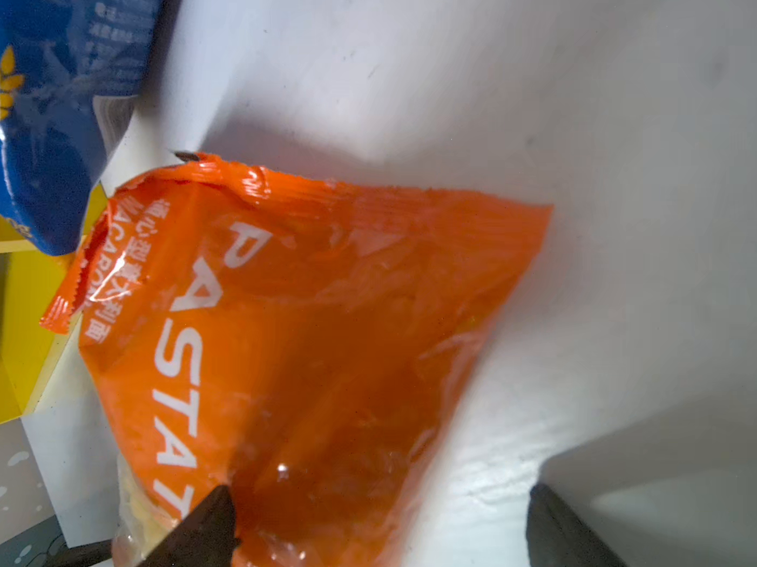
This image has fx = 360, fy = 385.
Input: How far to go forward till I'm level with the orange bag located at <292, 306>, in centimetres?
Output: ~1.6 cm
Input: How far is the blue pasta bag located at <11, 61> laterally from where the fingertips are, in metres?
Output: 0.099 m to the left
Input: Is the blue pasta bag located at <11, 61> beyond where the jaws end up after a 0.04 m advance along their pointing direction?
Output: yep
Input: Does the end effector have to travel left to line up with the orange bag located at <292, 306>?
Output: yep
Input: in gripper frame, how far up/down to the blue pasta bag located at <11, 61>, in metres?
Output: 0.096 m up
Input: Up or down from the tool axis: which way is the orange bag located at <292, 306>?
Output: up
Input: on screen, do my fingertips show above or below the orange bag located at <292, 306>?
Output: below
